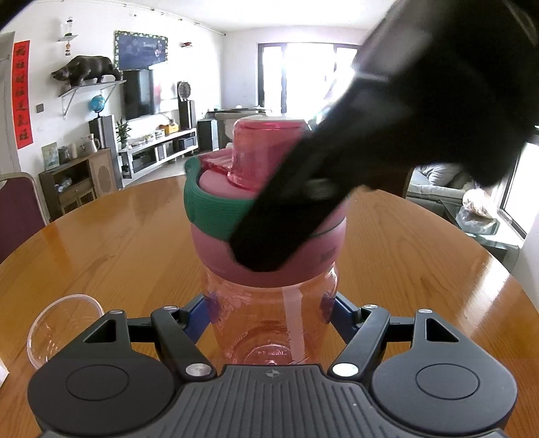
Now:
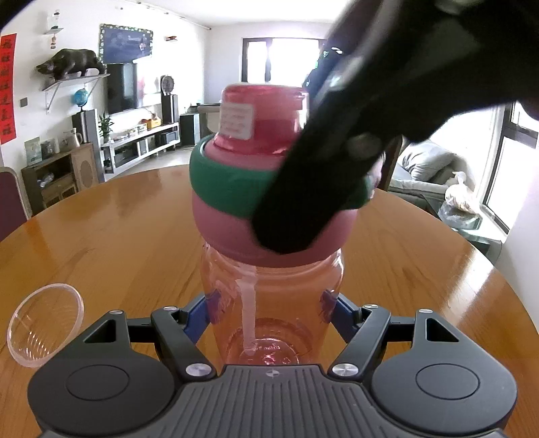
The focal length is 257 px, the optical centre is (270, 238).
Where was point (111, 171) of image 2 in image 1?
[129, 176]
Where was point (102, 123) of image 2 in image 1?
[120, 128]
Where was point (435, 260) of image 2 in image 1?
[452, 269]
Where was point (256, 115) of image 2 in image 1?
moved
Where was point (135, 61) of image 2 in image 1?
[151, 68]
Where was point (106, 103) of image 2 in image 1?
[123, 109]
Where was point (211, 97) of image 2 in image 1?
[228, 103]
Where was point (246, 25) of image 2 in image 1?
[261, 30]
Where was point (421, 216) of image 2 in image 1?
[437, 223]
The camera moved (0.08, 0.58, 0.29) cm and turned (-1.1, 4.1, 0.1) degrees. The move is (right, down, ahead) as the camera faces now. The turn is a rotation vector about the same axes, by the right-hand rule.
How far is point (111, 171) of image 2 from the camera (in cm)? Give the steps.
Same point in image 1: (129, 176)
Lens distortion: too large to triangulate
Depth ≈ 309.0 cm
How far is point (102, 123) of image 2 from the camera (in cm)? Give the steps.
Same point in image 1: (120, 128)
Lens distortion: too large to triangulate
Depth ≈ 288.0 cm
